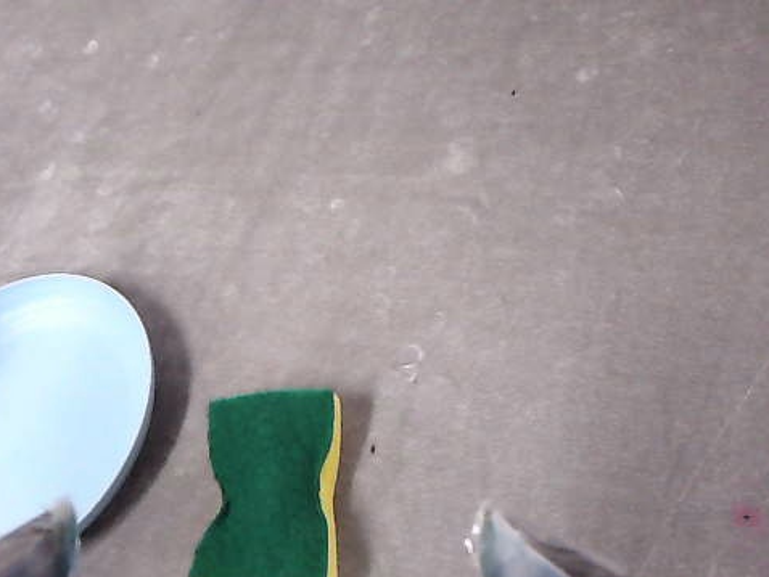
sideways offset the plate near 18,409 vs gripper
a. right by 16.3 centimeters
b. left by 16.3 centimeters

b

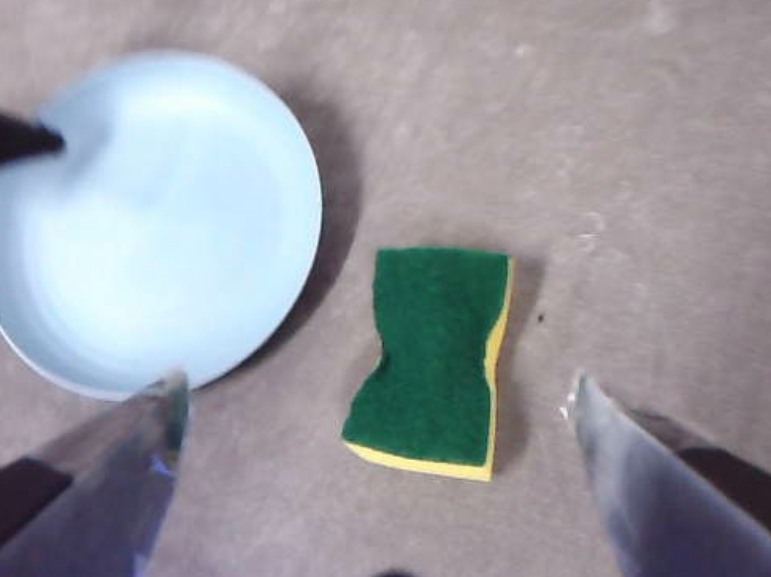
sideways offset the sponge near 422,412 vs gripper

Right by 1.8 centimeters.

